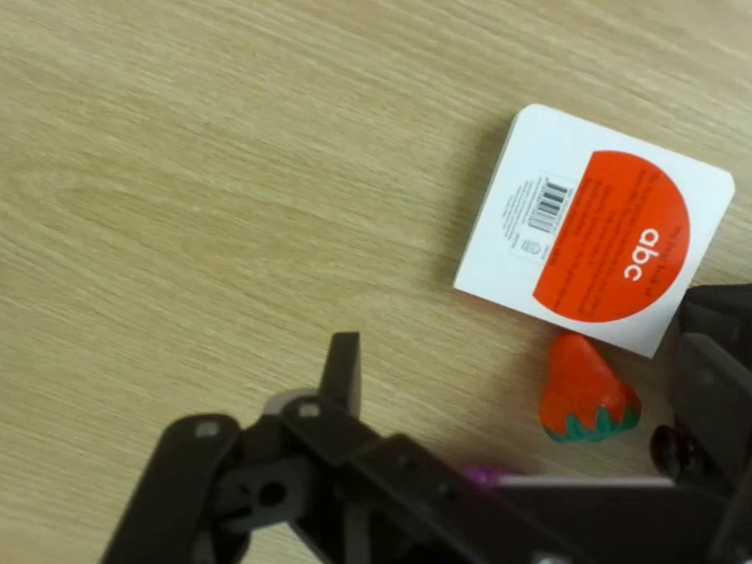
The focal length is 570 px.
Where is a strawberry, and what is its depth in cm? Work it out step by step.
Pixel: (585, 385)
Edges: (543, 383), (639, 399)
Apparent size = sqrt((639 - 543)^2 + (399 - 383)^2) = 97 px
Actual size ≈ 4.2 cm
Depth = focal length * actual size / apparent size = 570 * 4.2 / 97 = 24.7 cm
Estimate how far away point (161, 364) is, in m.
0.295
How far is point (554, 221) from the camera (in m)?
0.260
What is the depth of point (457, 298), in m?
0.284
